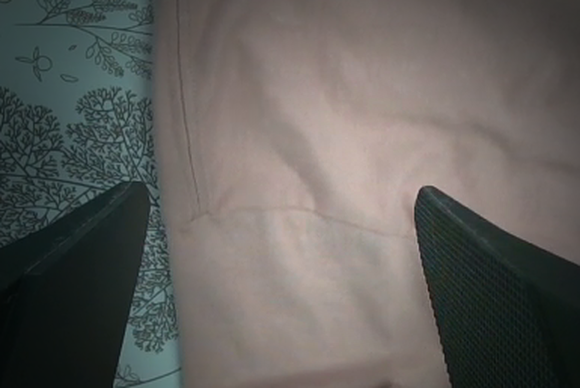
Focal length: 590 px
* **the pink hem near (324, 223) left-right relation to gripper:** Right.
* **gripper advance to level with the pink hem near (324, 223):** 0.050 meters.
